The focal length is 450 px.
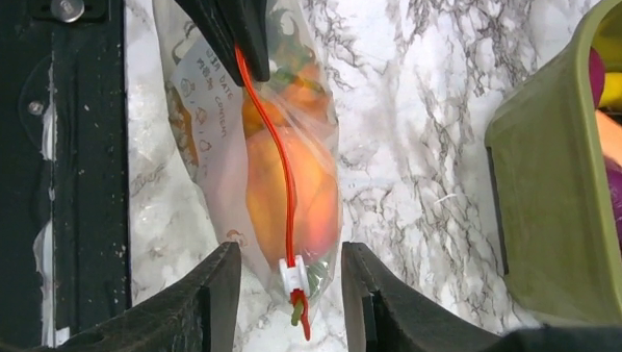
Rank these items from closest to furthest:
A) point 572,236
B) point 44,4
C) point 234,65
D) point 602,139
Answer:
point 234,65
point 572,236
point 602,139
point 44,4

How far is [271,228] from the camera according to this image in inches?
7.38

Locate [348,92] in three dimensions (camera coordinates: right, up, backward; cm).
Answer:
(3.8, 8.3, -45.5)

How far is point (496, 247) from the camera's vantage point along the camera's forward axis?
44.6 cm

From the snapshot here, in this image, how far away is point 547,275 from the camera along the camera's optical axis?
13.96 inches

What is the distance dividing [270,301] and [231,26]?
285mm

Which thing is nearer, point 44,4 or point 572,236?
point 572,236

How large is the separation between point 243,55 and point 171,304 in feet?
0.414

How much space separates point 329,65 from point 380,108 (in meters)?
0.067

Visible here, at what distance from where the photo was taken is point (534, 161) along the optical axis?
359 mm

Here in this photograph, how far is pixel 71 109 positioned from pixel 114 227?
11.7 cm

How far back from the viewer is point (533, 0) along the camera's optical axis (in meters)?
0.503

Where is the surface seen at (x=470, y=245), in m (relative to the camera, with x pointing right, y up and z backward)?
(0.157, -0.068, -0.439)

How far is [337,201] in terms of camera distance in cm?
21.9

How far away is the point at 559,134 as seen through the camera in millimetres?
323

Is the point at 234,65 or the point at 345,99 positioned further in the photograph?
the point at 345,99

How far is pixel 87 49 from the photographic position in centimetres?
42.8

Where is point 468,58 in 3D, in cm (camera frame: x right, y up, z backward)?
(16.6, 12.3, -47.8)

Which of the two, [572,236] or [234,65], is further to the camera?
[572,236]

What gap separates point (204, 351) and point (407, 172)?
0.377 meters

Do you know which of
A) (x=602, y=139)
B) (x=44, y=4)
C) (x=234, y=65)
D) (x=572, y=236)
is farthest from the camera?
(x=44, y=4)

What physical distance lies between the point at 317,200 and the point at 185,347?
0.410 feet

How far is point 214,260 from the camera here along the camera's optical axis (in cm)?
11.9
